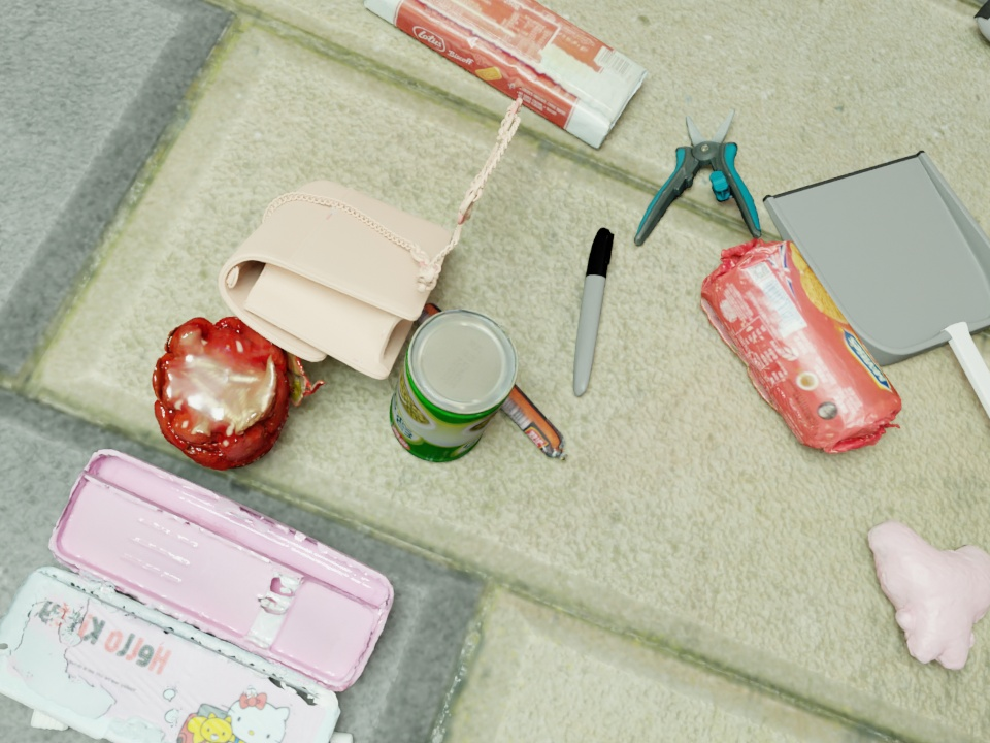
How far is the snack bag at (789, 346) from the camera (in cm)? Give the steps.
Opposite edges: (728, 247), (867, 445)
Real size across the view ~ 17.6 cm
Size in the image = sqrt((867 - 728)**2 + (445 - 247)**2) = 242 px
Focal length ~ 950 px
Distance from the camera = focal length * real size / size in the image = 950 * 17.6 / 242 = 69.1 cm
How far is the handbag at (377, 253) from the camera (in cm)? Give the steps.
Opposite edges: (519, 98), (371, 378)
Real size across the view ~ 19.7 cm
Size in the image = sqrt((519 - 371)**2 + (378 - 98)**2) = 317 px
Distance from the camera = focal length * real size / size in the image = 950 * 19.7 / 317 = 59.0 cm
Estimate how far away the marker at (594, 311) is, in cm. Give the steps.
Opposite edges: (604, 227), (575, 396)
Real size across the view ~ 12.5 cm
Size in the image = sqrt((604 - 575)**2 + (396 - 227)**2) = 171 px
Distance from the camera = focal length * real size / size in the image = 950 * 12.5 / 171 = 69.4 cm
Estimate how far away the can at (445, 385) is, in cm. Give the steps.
Opposite edges: (451, 310), (451, 461)
Real size across the view ~ 9.6 cm
Size in the image = 461 - 310 = 151 px
Distance from the camera = focal length * real size / size in the image = 950 * 9.6 / 151 = 60.4 cm
